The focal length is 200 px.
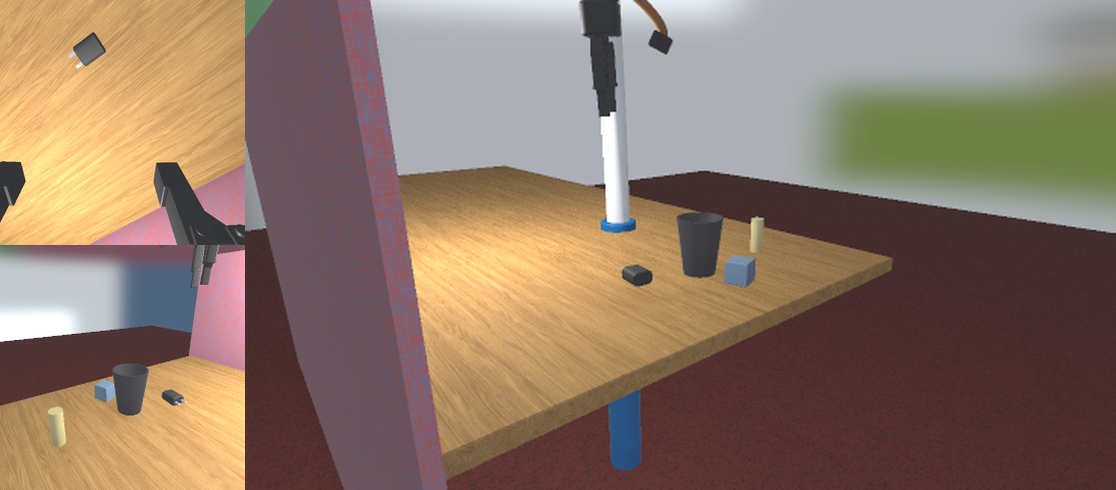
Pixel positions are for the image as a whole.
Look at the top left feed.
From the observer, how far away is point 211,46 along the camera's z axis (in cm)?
37.3

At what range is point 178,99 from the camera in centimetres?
41.5

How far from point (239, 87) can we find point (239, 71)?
3.2 cm

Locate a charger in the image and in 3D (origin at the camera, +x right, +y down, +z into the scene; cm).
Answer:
[88,50], at (-6.1, -12.6, 34.2)

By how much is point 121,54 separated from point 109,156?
0.23 m

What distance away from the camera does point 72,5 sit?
334 mm

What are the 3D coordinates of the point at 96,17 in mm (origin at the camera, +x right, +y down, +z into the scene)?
(-45, -183, 343)

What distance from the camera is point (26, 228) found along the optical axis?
0.58m

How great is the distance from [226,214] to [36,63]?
490mm

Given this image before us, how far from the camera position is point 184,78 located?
0.40m

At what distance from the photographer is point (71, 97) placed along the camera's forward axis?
0.41 m

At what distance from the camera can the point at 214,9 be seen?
1.139 ft

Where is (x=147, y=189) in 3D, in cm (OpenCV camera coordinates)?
(6.2, 17.3, 52.2)

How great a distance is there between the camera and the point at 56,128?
43.7 centimetres
